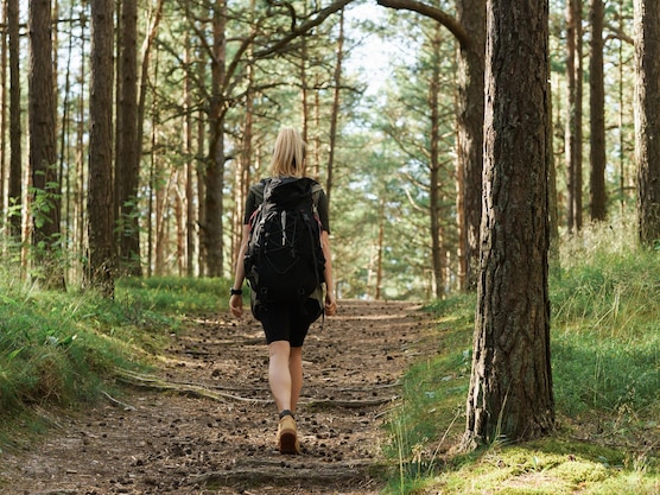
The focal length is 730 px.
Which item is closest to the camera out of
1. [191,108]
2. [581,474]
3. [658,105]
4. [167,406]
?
[581,474]

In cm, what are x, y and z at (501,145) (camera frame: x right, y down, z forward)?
(103, -61, 438)

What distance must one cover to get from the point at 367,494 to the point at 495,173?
2086 millimetres

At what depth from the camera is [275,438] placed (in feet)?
18.7

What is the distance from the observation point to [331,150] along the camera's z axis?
2935 cm

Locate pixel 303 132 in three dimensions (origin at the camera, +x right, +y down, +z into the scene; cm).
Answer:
(-122, -525, 3314)

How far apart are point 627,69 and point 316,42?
65.4ft

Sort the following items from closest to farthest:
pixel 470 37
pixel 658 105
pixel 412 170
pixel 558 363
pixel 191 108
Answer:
pixel 558 363 → pixel 658 105 → pixel 470 37 → pixel 191 108 → pixel 412 170

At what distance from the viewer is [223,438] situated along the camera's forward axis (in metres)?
6.00

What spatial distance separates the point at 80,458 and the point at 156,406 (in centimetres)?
177

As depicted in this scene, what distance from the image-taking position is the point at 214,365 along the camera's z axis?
29.8ft

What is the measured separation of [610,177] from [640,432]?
38123mm

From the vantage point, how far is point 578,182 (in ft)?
65.9

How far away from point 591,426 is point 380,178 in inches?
1458

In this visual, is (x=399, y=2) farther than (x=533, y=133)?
Yes

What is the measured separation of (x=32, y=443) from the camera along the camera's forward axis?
5.27 m

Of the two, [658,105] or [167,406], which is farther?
[658,105]

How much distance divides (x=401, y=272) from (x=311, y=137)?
1522 cm

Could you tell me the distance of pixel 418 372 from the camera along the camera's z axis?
7490 mm

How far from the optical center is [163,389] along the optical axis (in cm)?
745

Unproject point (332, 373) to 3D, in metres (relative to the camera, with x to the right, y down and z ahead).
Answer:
(0.04, 1.51, 8.74)

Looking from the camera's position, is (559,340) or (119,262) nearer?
(559,340)

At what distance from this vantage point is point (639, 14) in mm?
10448
